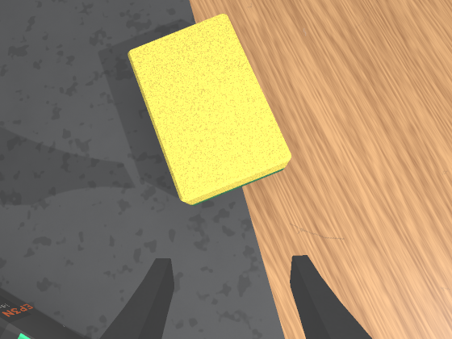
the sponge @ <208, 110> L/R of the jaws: Left
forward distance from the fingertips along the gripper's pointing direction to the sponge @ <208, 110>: 3.5 in
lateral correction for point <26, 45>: 6.7 in to the left
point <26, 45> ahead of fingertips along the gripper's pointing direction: 6.3 in
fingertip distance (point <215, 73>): 5.0 in
